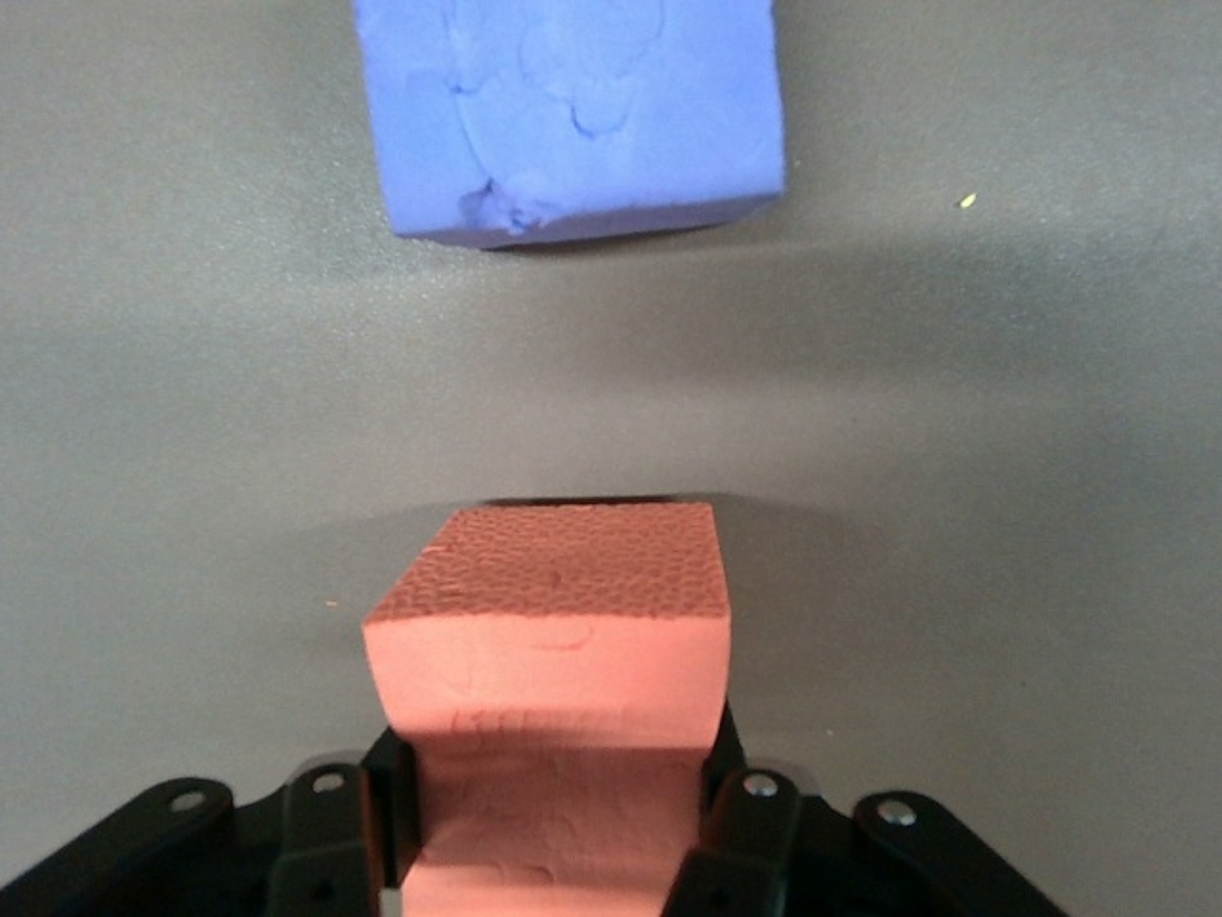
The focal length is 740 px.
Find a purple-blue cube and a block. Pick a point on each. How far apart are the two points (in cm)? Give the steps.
Purple-blue cube: at (571, 113), depth ≈ 11.0 cm
Block: at (554, 669), depth ≈ 12.1 cm
Gap across the image ≈ 8.6 cm
Depth gap = 12.1 - 11.0 = 1.1 cm
Distance = √(gap across the image² + depth gap²) = √(8.6² + 1.1²) = 8.7 cm
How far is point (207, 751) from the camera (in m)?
0.209
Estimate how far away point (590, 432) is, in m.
0.182
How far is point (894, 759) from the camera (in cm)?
20.1
